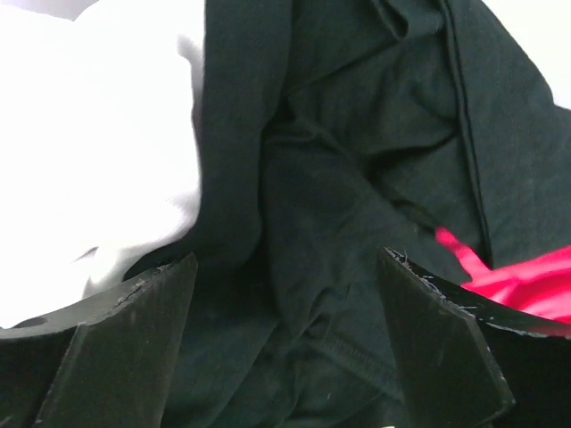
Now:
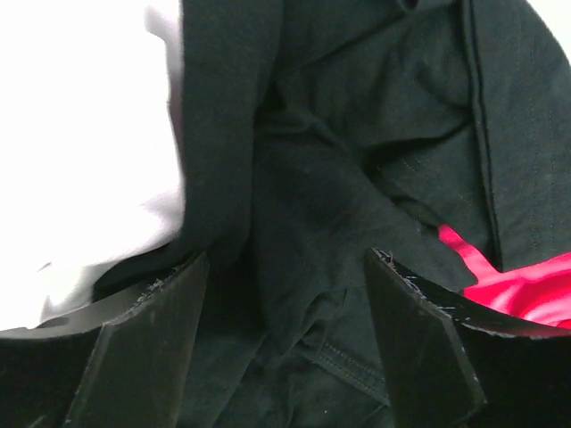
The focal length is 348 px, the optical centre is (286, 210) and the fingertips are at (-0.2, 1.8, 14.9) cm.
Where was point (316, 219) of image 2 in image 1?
[322, 219]
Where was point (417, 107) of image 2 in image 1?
[412, 119]
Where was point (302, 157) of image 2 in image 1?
[310, 163]
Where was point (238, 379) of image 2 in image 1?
[250, 363]
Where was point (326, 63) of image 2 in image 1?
[330, 81]
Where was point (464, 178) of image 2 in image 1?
[455, 183]
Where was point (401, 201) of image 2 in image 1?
[400, 204]
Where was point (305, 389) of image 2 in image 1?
[310, 375]
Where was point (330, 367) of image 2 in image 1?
[333, 356]
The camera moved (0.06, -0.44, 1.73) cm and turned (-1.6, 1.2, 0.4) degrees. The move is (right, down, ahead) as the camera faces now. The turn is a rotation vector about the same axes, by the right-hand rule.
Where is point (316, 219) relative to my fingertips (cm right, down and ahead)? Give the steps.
Match in image 1: (322, 219)
Lens distortion: small
Without the rotation = (322, 219) rotated by (1.6, -1.2, -0.4) degrees = (315, 209)
Parallax in y = 209 - 219 = -10 px
Pixels from centre = 209 - 210 = -1 px
Depth = (focal length * move down - pixels from centre * move ahead) / parallax = (348 * (-0.44) - (-1) * 1.73) / (-10) = (-153.12 - (-1.73)) / (-10) = -151.39 / (-10) = 15.1 cm
Right of the camera = (x - centre x) * depth / focal length = (316 - 286) * 15.1 / 348 = 1.3 cm
Down from the camera = (y - centre y) * depth / focal length = (219 - 210) * 15.1 / 348 = 0.4 cm
Offset = (right, down, depth) - fingertips = (1.3, 0.4, 15.1) - (-0.2, 1.8, 14.9) = (1.5, -1.4, 0.2) cm
Between the fingers? maybe
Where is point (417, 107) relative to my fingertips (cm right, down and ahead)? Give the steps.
Match in image 1: (412, 119)
Lens distortion: small
Without the rotation = (412, 119) rotated by (1.6, -1.2, -0.4) degrees = (404, 108)
Parallax in x = 404 - 417 = -13 px
Pixels from centre = 404 - 286 = 118 px
Depth = (focal length * move right - pixels from centre * move ahead) / parallax = (348 * 0.06 - 118 * 1.73) / (-13) = (20.88 - 204.14) / (-13) = -183.26 / (-13) = 14.1 cm
Right of the camera = (x - centre x) * depth / focal length = (417 - 286) * 14.1 / 348 = 5.3 cm
Down from the camera = (y - centre y) * depth / focal length = (107 - 210) * 14.1 / 348 = -4.2 cm
Offset = (right, down, depth) - fingertips = (5.3, -4.2, 14.1) - (-0.2, 1.8, 14.9) = (5.5, -6.0, -0.8) cm
Between the fingers? no
